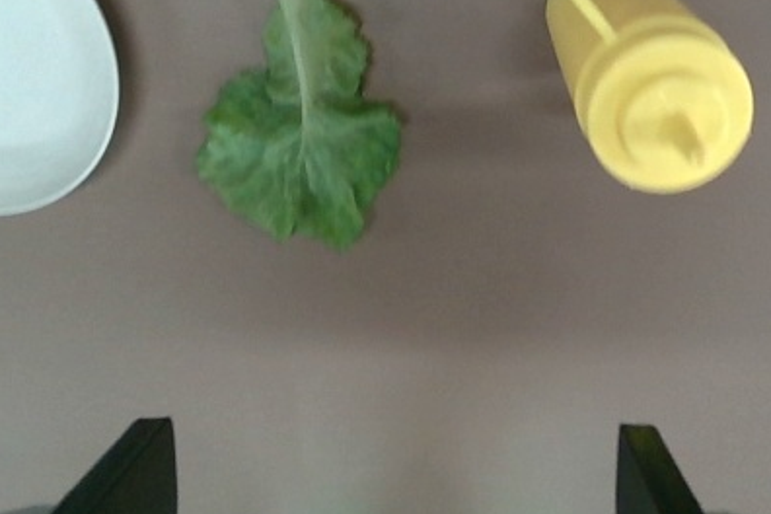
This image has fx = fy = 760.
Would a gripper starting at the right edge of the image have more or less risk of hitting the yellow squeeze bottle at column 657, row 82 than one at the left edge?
More.
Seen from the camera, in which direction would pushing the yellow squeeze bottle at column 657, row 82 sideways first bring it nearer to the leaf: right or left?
Left.
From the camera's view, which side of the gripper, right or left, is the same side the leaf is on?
Left.
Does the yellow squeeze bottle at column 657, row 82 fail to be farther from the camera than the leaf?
Yes.
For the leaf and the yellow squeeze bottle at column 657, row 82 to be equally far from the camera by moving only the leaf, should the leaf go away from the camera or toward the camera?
Toward the camera.
